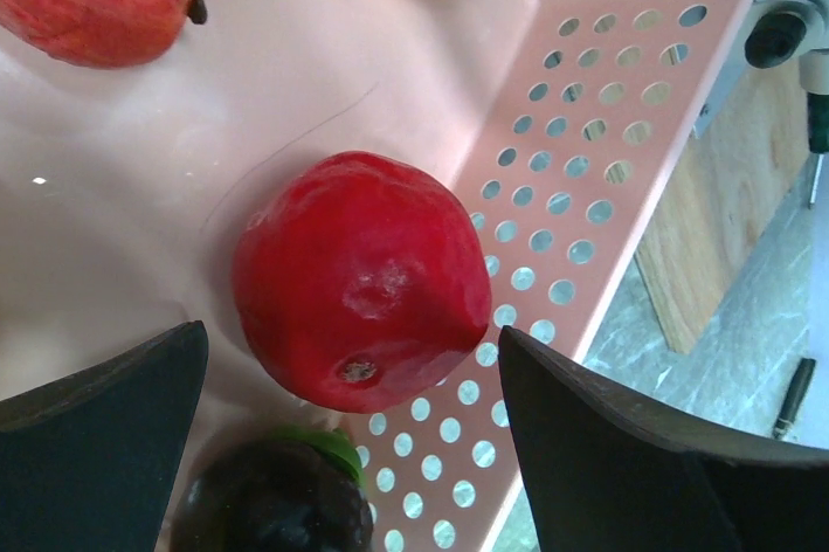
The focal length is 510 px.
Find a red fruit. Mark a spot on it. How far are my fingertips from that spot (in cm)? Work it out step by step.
Where the fingertips would meet: at (351, 336), depth ≈ 14.9 cm
Red fruit: at (360, 280), depth ≈ 12.0 cm
Ahead = object depth − fingertip depth = 12.0 − 14.9 = -2.9 cm
Right of the fingertips ≈ 0.3 cm
Down from the fingertips ≈ -1.7 cm
Straight-line distance = √(ahead² + right² + down²) = √((-2.9)² + 0.3² + (-1.7)²) = 3.4 cm
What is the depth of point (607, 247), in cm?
16.2
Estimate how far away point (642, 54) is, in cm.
17.6
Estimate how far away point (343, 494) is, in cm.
16.1
